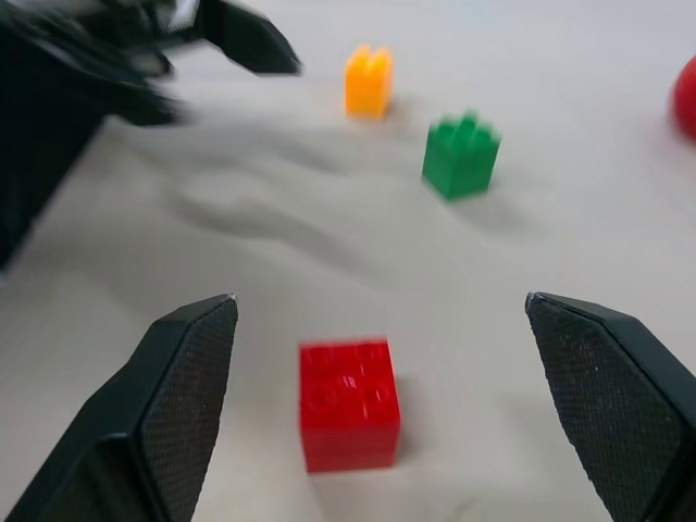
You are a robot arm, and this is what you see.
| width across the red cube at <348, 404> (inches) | 1.2 |
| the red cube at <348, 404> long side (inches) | 1.8 |
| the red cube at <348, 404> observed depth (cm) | 13.2 |
